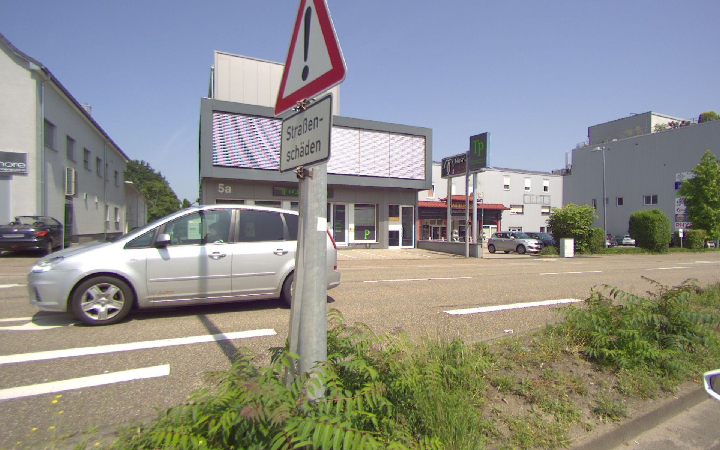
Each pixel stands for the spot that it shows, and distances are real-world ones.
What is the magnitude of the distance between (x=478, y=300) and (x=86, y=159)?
2841 centimetres

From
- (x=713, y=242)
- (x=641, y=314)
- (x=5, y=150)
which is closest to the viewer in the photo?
(x=641, y=314)

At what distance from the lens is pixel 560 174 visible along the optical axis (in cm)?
6340

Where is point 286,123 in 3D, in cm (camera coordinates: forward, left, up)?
(216, 44, 58)

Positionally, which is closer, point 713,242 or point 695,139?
point 713,242

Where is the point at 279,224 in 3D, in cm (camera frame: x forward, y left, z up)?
(581, 130, 4)

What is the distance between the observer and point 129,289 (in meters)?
4.82

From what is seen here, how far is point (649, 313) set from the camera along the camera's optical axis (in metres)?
3.81

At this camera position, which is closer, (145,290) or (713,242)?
(145,290)

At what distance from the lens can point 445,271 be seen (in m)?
11.2

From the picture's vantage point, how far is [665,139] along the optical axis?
49.4m

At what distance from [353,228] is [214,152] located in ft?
47.6

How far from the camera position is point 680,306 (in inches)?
180

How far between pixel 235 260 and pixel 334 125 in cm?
406

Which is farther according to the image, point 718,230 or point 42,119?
point 718,230

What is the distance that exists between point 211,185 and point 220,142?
2.25 metres

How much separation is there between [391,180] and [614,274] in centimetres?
1333

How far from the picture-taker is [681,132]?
47784mm

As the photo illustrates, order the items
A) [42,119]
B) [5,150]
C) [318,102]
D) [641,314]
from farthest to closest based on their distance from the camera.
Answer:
[42,119] → [5,150] → [641,314] → [318,102]

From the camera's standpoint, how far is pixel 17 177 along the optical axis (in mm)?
16090

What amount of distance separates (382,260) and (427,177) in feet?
33.2

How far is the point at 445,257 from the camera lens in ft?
55.3

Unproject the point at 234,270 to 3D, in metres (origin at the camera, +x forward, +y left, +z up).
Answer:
(5.34, 1.85, -0.59)
